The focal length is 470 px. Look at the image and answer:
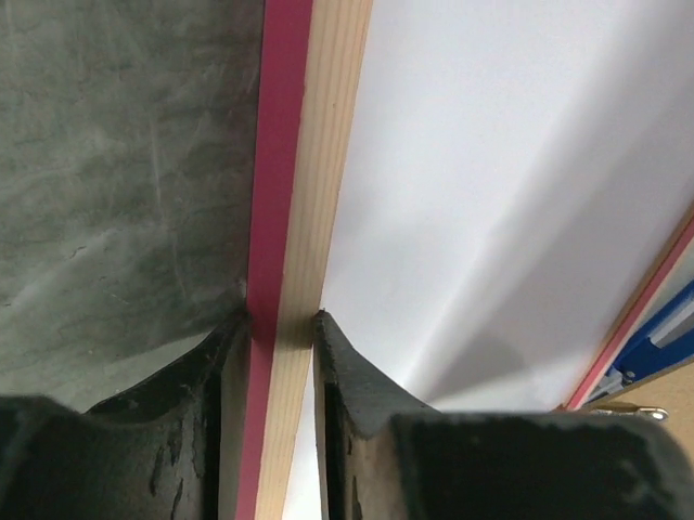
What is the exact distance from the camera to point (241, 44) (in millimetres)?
102

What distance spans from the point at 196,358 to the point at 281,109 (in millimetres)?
59

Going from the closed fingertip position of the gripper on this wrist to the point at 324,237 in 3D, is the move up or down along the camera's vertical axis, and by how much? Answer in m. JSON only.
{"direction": "up", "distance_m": 0.025}

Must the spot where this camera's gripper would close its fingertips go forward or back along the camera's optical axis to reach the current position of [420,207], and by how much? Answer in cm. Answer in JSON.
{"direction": "forward", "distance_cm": 2.2}

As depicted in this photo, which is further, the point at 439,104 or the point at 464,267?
the point at 464,267

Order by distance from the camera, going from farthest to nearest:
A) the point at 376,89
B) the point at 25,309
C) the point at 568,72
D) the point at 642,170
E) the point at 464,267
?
the point at 642,170
the point at 464,267
the point at 568,72
the point at 376,89
the point at 25,309

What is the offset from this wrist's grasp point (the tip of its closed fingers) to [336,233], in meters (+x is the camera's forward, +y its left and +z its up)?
(0.003, -0.017, 0.027)

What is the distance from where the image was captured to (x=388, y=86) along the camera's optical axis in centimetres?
13.1

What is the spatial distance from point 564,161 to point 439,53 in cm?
10.3

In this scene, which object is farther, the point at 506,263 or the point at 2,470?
the point at 506,263

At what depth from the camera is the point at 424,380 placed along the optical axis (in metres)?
0.256

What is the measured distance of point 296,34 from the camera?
0.098 metres

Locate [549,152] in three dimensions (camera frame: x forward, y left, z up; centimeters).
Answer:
(20.1, -8.3, 4.4)

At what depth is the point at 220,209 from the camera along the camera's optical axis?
0.399 ft

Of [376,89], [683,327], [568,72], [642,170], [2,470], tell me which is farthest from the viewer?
[683,327]

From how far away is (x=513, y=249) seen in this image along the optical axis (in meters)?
0.231

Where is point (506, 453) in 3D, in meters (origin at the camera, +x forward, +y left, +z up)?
(0.033, -0.011, -0.013)

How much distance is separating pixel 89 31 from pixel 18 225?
0.141 ft

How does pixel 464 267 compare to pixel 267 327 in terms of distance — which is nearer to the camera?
pixel 267 327

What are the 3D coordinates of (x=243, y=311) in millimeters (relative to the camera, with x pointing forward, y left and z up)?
(134, 30, -15)

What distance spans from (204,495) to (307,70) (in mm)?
84

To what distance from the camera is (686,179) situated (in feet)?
1.019

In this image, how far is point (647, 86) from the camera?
0.219 metres

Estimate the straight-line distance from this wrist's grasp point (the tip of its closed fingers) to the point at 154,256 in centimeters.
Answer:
4.7

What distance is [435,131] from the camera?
0.501 feet

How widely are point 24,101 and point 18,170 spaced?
1.4 cm

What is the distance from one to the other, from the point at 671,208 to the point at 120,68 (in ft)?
1.144
